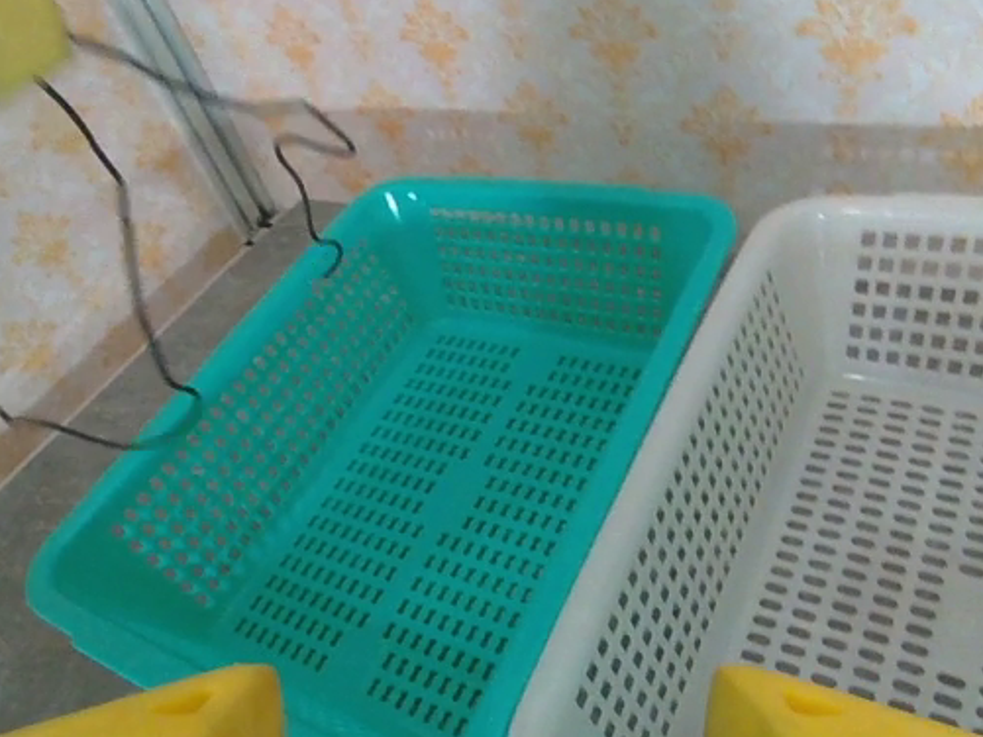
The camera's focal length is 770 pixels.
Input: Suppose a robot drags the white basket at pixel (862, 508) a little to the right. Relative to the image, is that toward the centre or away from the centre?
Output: away from the centre
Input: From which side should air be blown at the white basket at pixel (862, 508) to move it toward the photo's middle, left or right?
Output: right
